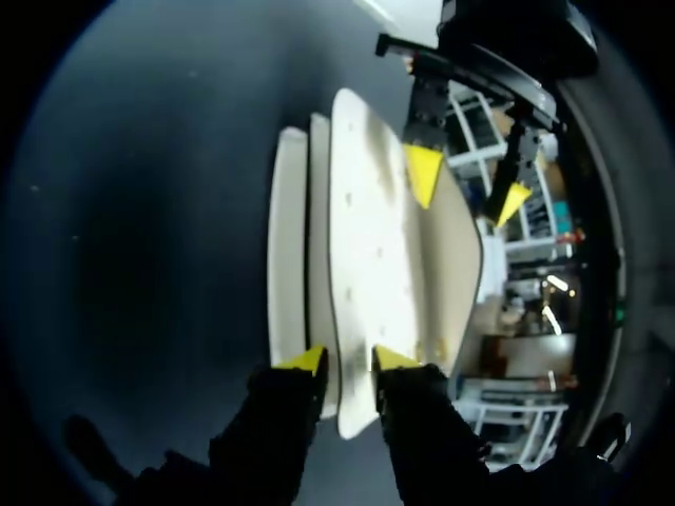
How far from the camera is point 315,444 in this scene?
0.140 m

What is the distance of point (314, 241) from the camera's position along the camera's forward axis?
14.0cm

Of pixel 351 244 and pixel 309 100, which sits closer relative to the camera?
pixel 351 244

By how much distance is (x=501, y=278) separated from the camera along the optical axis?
1.291 m

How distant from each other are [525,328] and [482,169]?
8.837ft

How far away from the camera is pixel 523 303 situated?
9.435 feet

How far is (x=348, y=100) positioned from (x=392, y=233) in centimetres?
9.3

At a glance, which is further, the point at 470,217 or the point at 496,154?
the point at 496,154

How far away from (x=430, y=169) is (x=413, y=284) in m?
0.086

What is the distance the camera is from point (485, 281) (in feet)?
4.497

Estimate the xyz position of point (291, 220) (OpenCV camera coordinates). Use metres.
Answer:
(-0.036, -0.026, 0.137)

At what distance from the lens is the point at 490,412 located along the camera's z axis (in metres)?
2.021

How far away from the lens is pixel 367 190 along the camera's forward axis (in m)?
0.126

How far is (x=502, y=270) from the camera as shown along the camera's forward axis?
1.286 m

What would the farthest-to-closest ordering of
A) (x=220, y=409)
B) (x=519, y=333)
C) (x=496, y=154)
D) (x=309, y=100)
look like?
(x=519, y=333)
(x=496, y=154)
(x=309, y=100)
(x=220, y=409)

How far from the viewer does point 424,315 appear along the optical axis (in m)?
0.172

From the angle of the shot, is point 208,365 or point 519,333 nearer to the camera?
point 208,365

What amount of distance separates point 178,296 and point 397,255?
5.34 inches

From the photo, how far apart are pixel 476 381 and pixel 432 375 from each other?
3.321m

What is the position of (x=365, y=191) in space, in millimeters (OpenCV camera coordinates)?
(10, -40, 123)

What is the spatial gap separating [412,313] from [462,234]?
2.74 inches

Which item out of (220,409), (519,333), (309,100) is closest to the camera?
(220,409)

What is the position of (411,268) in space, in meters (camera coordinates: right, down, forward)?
(0.048, 0.004, 0.165)
